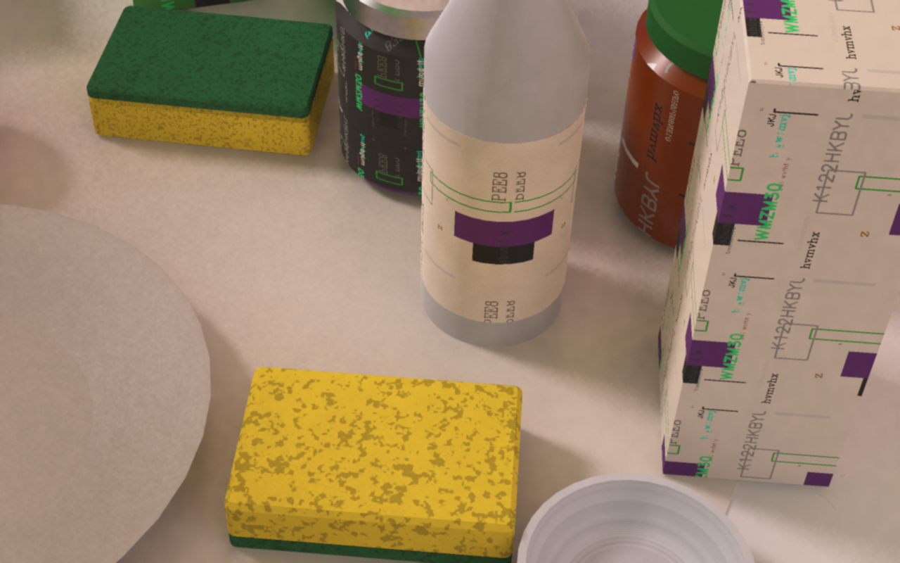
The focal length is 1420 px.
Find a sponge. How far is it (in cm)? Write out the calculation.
Location: (376, 467)
Endpoints: (235, 456), (516, 477)
Span in the image = sqrt((516 - 235)^2 + (477 - 456)^2) = 282 px
Real span ≈ 10.3 cm
Distance from the camera = focal length * real span / span in the image = 1420 * 10.3 / 282 = 51.9 cm
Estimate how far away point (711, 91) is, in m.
0.490
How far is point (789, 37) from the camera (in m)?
0.427
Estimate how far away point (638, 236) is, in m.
0.641
